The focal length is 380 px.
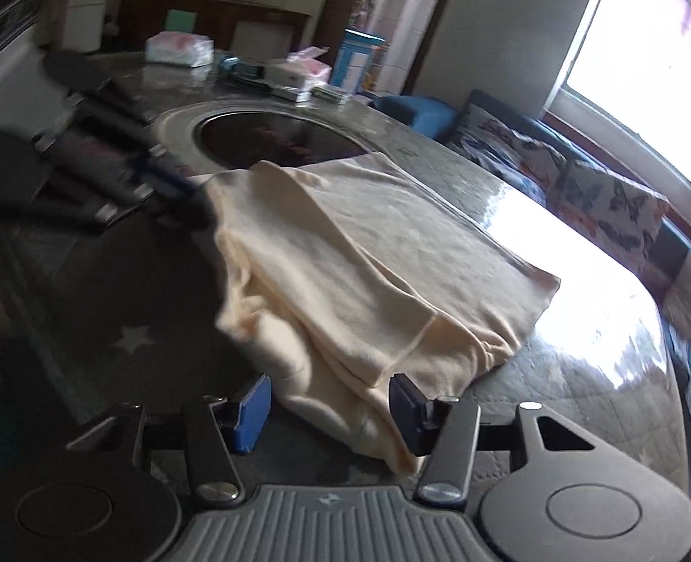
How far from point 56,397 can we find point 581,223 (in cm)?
204.9

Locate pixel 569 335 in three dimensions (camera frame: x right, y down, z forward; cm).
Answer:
(22.2, 5.2, 32.3)

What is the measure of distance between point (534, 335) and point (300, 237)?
21.6 centimetres

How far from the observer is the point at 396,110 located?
143.9 centimetres

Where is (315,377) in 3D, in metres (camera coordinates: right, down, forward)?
(-0.016, 0.050, 0.193)

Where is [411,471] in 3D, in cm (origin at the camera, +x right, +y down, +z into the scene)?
(3.4, 9.5, 17.0)

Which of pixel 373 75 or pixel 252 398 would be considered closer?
pixel 252 398

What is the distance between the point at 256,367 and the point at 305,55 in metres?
0.634

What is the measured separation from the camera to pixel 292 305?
0.707 ft

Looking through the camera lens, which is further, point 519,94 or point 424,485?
point 519,94

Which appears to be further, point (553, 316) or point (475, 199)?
point (475, 199)

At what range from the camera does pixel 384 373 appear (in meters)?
0.201

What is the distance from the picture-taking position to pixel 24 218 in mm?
130

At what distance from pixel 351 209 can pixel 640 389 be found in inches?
14.45

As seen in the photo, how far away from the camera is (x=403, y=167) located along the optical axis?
1.639ft

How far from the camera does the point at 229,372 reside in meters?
0.188

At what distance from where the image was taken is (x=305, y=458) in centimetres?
16.5

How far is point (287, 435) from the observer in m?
0.172

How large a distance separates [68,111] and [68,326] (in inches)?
4.89

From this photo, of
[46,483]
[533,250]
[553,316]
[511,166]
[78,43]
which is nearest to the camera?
[46,483]

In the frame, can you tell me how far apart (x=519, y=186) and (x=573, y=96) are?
1.226 metres

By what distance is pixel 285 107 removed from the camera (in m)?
0.557

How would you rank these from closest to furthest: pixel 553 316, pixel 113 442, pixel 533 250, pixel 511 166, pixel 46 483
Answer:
pixel 46 483, pixel 113 442, pixel 553 316, pixel 533 250, pixel 511 166
